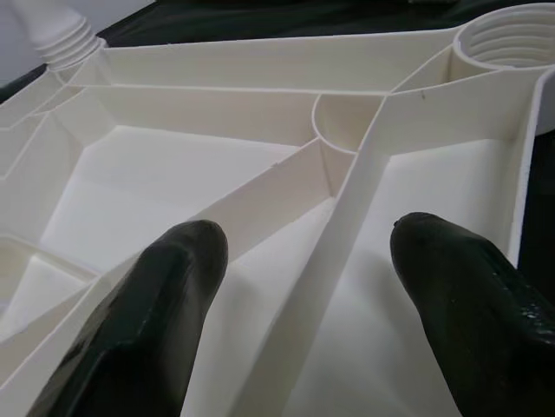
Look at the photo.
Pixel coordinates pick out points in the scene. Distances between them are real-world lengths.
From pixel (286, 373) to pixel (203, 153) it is 13.8cm.
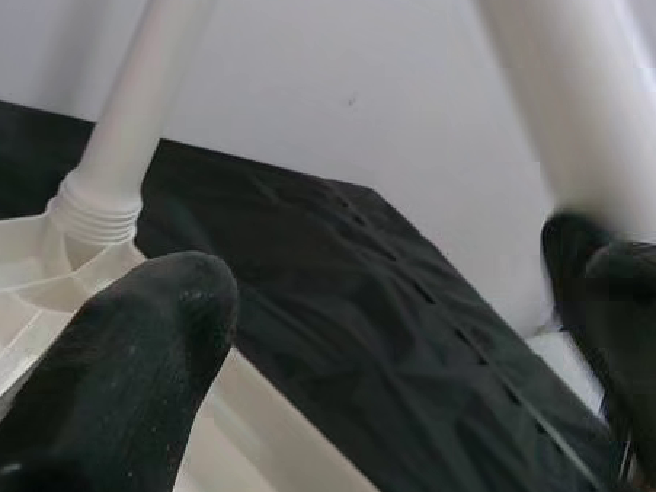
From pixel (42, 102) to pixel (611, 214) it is 45.4cm.
